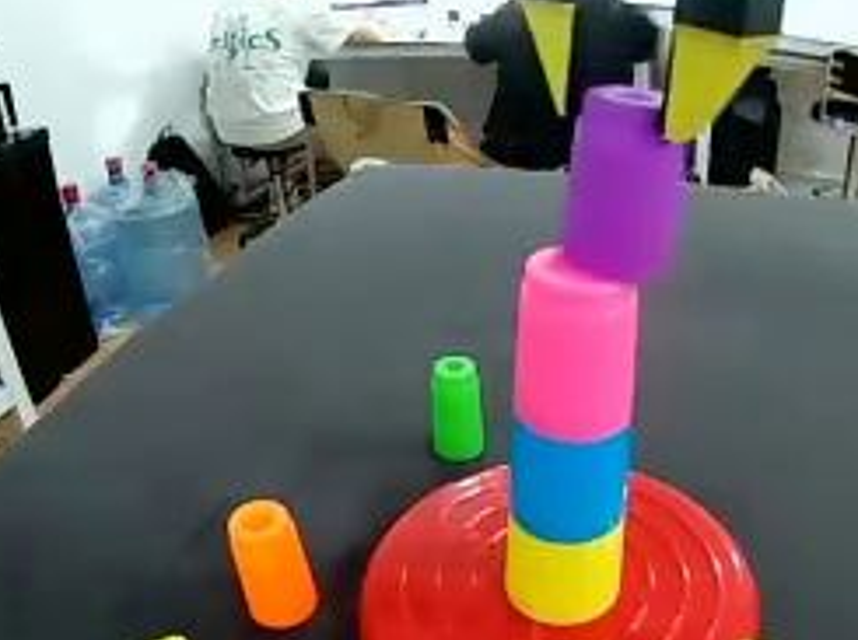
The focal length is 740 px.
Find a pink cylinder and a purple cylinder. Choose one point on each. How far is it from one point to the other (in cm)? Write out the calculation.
Pink cylinder: pixel (576, 316), depth ≈ 21.3 cm
Purple cylinder: pixel (621, 201), depth ≈ 20.0 cm
Offset across the image ≈ 3.4 cm
Depth offset = 21.3 − 20.0 = 1.3 cm
Distance = √(offset across the image² + depth offset²) = √(3.4² + 1.3²) = 3.6 cm
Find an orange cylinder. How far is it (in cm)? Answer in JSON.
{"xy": [264, 540], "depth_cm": 28.9}
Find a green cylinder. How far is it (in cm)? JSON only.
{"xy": [460, 403], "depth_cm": 39.4}
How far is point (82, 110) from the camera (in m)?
1.988
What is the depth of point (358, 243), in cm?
69.1
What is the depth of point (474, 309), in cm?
56.6
